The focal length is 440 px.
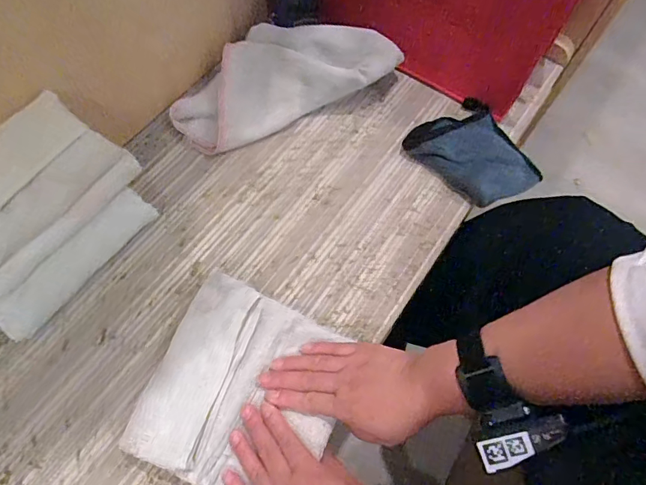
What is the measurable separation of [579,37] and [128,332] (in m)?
0.692

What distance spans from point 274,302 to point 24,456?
0.868ft

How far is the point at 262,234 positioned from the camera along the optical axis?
1.650 feet

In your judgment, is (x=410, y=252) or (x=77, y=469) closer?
(x=77, y=469)

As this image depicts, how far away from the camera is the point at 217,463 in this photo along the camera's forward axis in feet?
1.271

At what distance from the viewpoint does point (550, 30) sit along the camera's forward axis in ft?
1.984

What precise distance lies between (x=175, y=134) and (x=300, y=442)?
1.302 ft

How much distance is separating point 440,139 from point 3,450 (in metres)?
0.563

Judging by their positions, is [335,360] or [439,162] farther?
[439,162]

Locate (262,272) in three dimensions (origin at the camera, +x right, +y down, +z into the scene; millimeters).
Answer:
(-66, 33, 485)

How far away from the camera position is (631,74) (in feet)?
4.210

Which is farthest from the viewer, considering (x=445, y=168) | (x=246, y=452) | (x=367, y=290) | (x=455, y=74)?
(x=455, y=74)

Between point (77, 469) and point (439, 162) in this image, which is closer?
point (77, 469)

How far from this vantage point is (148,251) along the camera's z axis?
493mm

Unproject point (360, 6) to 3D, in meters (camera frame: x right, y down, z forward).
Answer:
(0.055, -0.347, 0.650)

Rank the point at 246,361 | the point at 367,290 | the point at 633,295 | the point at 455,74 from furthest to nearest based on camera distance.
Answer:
the point at 455,74 → the point at 367,290 → the point at 246,361 → the point at 633,295

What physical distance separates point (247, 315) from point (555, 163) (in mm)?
1271

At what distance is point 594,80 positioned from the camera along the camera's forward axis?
4.222 ft

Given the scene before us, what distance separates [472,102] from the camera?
1.909 ft

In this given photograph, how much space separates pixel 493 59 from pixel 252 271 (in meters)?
0.489

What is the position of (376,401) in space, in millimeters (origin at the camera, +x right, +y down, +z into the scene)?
(46, 136, 377)

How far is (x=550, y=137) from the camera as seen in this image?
134.1 cm

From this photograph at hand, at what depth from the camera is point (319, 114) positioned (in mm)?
577
